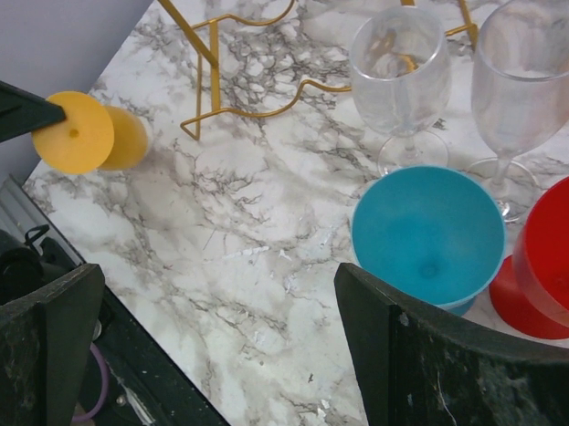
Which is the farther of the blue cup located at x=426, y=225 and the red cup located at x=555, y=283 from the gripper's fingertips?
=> the blue cup
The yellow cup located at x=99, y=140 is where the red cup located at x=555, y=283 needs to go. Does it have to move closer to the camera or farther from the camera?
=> farther
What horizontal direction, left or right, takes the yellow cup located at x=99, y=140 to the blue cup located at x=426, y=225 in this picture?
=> right
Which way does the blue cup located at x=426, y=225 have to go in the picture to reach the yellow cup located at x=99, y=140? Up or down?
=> up
